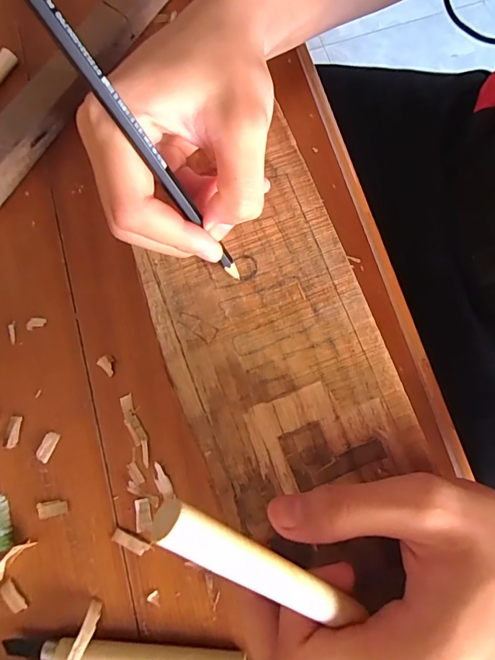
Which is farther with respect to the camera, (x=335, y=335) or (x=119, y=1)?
(x=119, y=1)

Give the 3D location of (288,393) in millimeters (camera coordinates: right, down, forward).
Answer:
(22, 32, 218)

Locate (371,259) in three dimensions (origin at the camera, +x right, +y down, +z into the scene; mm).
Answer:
(83, -48, 265)

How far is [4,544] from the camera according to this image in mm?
246

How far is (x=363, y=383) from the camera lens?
217 millimetres

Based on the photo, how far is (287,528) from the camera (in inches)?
6.70

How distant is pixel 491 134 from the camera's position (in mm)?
351

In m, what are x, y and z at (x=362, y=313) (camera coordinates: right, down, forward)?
(0.063, -0.010, 0.222)

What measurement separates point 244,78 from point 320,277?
10.7 centimetres

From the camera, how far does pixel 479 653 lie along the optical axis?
0.141 m

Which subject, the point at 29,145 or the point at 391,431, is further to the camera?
the point at 29,145

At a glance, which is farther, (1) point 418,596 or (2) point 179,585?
(2) point 179,585

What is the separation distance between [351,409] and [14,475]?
20.1cm

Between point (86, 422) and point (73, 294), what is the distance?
0.081m

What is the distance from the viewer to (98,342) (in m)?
0.266

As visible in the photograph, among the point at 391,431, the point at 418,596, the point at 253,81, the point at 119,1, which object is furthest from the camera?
the point at 119,1

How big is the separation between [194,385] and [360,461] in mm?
95

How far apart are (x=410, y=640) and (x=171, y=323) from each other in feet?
0.542

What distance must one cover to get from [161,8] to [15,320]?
0.256m

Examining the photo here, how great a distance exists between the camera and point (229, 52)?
0.174 meters

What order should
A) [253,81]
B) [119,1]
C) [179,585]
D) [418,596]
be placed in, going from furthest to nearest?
[119,1]
[179,585]
[253,81]
[418,596]

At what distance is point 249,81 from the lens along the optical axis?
0.176 metres

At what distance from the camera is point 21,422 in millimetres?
262
